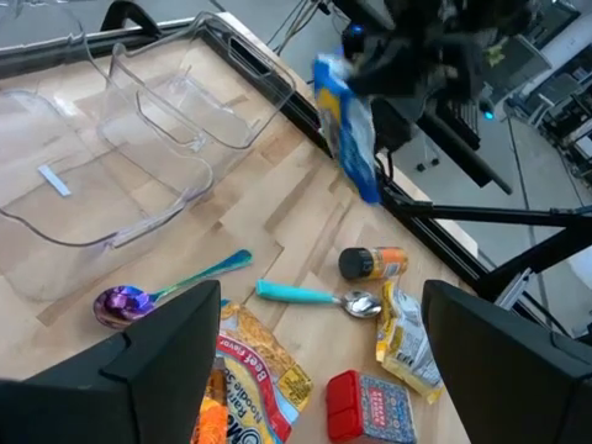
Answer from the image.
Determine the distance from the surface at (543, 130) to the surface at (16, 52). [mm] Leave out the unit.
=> 5683
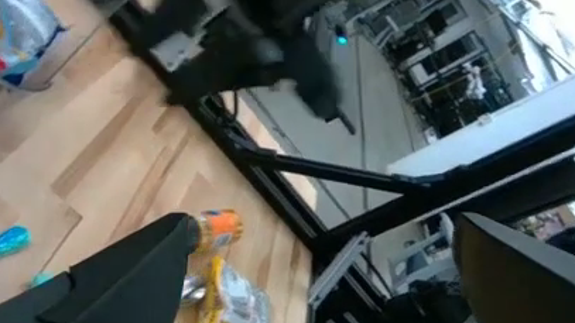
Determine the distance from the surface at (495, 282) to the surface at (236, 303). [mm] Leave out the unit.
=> 437
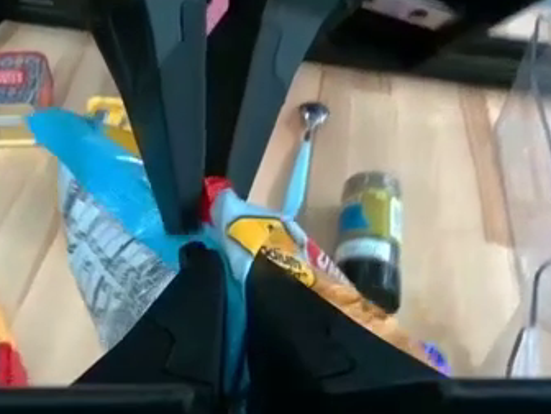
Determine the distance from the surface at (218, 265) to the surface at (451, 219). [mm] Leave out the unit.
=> 393
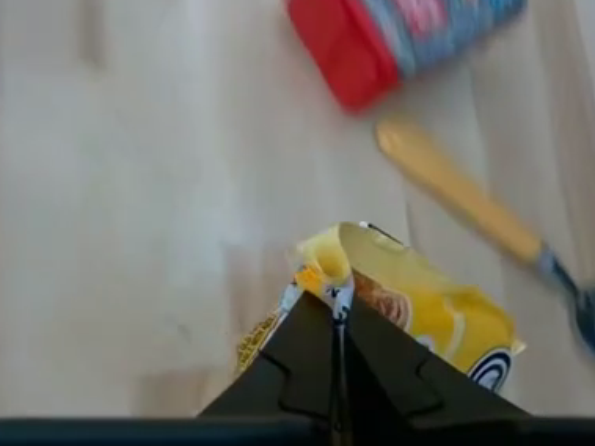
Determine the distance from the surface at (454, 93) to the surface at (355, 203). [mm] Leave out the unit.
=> 79
